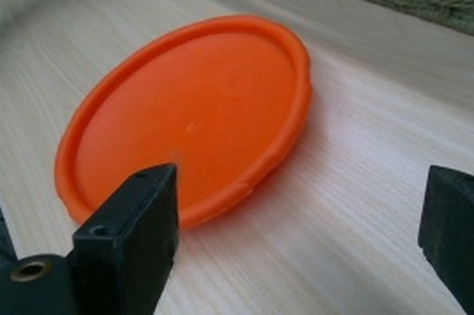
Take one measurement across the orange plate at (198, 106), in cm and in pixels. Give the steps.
Actual size ≈ 14.4 cm
Opposite edges: (67, 206), (303, 49)
Size in pixels = √((303 − 67)² + (206 − 49)²) = 283 px
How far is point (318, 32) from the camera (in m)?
0.23
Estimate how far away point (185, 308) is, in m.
0.16
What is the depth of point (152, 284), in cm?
8.1
